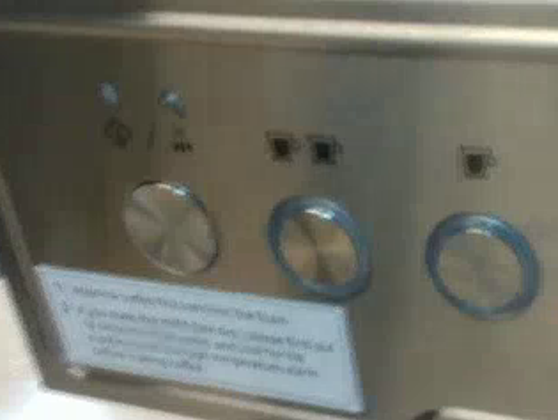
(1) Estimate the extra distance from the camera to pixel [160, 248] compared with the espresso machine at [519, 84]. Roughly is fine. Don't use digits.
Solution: fifty millimetres
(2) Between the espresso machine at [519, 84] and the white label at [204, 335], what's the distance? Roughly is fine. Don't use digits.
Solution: eighty-seven millimetres
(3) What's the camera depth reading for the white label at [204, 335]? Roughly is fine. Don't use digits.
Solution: two hundred sixteen millimetres
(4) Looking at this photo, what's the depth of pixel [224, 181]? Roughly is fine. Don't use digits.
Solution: one hundred ninety-five millimetres
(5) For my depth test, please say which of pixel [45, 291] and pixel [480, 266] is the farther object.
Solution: pixel [45, 291]
